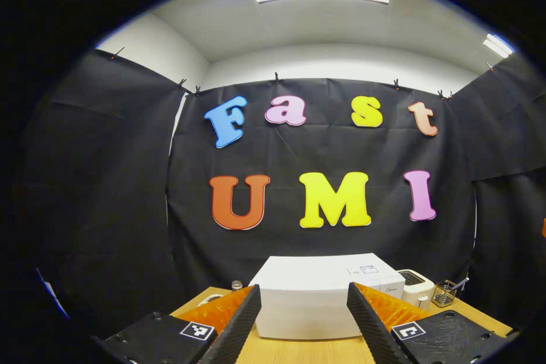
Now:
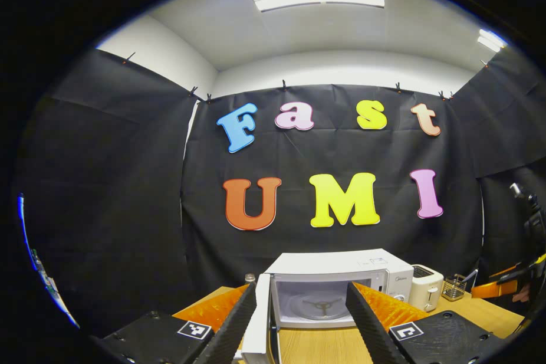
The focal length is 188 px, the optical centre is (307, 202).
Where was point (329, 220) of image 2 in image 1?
[319, 220]
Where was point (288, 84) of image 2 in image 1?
[281, 76]
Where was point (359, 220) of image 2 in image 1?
[350, 221]
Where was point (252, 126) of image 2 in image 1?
[240, 120]
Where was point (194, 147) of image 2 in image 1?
[180, 142]
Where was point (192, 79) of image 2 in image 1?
[182, 72]
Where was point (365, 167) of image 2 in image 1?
[358, 166]
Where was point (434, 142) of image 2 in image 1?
[431, 142]
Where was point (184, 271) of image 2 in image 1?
[171, 271]
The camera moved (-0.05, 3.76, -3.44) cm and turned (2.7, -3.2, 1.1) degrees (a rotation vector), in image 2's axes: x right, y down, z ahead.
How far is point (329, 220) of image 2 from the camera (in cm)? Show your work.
In image 1: (319, 220)
Lens distortion: small
Corrected for the turn = (319, 220) rotated by (-2.7, 3.2, -1.1) degrees = (330, 229)
Shift in y = 229 − 220 = 9 px, too small to triangulate
Estimated depth ≈ 85.0 cm
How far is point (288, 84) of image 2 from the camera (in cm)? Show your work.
In image 1: (281, 76)
Lens distortion: too large to triangulate
Estimated depth ≈ 98.4 cm
